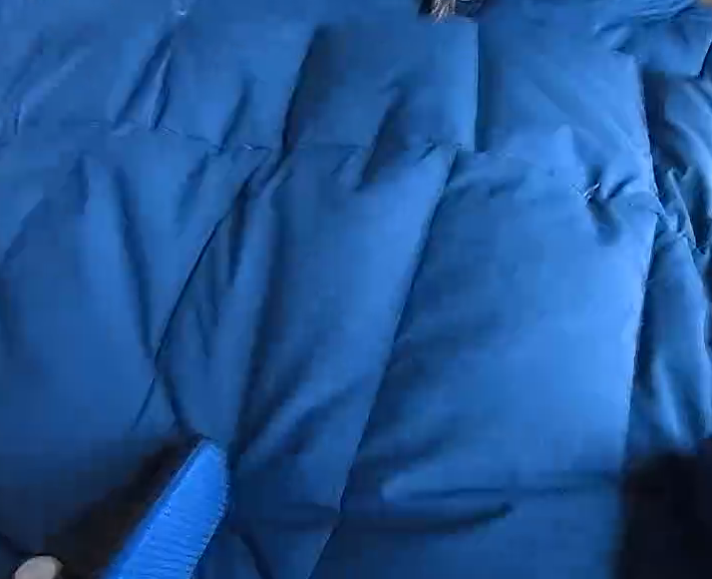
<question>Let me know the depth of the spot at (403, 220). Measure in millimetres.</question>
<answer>About 141 mm</answer>
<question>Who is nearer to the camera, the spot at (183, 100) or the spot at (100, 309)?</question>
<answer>The spot at (100, 309)</answer>
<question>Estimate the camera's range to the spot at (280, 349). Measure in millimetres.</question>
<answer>About 123 mm</answer>
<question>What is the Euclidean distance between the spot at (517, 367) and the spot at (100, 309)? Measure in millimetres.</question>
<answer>About 92 mm</answer>
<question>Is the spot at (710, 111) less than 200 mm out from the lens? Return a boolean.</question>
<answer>True</answer>
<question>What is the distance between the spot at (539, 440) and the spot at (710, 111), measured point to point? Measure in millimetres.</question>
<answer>About 122 mm</answer>
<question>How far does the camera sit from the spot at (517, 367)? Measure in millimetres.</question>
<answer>About 118 mm</answer>
